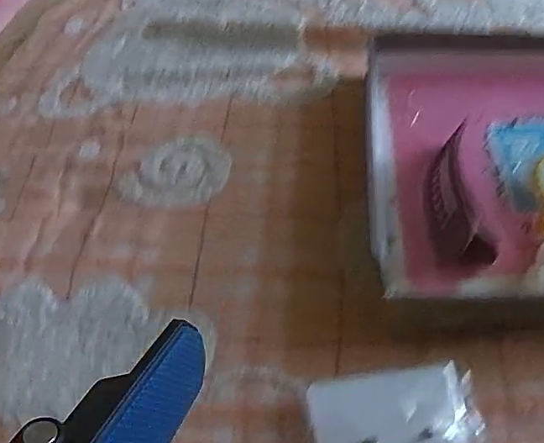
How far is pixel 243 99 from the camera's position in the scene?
374 mm

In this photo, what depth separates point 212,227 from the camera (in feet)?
0.98

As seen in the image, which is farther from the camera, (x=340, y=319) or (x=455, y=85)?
(x=455, y=85)

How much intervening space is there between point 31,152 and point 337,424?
0.31m

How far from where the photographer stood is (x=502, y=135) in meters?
0.32

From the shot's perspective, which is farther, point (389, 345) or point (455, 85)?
point (455, 85)

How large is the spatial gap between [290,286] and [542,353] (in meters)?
0.13

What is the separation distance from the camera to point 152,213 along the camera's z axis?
0.31 m

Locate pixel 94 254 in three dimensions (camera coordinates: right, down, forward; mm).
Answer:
(-108, 20, 298)

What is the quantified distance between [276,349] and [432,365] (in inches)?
2.89

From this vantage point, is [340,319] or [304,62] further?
[304,62]

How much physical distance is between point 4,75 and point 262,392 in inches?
16.88

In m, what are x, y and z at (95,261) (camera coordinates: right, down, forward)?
(-0.106, 0.024, 0.294)

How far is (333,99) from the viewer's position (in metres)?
0.36

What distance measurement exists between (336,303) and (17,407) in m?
0.18

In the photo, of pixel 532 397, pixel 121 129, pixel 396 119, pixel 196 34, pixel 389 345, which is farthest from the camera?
pixel 196 34

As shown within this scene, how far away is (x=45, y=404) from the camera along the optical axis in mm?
237

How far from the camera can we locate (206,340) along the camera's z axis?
251 mm

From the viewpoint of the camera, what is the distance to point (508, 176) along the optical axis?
289mm

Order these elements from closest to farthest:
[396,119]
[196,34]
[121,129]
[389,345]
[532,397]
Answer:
[532,397]
[389,345]
[396,119]
[121,129]
[196,34]

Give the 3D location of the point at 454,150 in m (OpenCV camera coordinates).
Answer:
(0.101, -0.040, 0.274)

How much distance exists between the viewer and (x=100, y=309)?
0.890 ft

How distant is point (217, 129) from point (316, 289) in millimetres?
148
